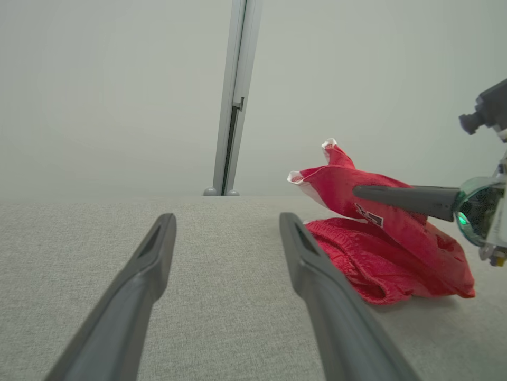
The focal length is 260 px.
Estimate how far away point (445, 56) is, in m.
0.725
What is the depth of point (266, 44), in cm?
61.7
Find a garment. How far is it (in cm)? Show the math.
Location: (372, 259)
Opposite edges: (323, 165), (432, 297)
Apparent size = √((432 - 323)² + (297 - 165)²) = 171 px
Actual size ≈ 17.7 cm
Depth = focal length · actual size / apparent size = 260 · 17.7 / 171 = 26.9 cm
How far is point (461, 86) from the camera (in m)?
0.783
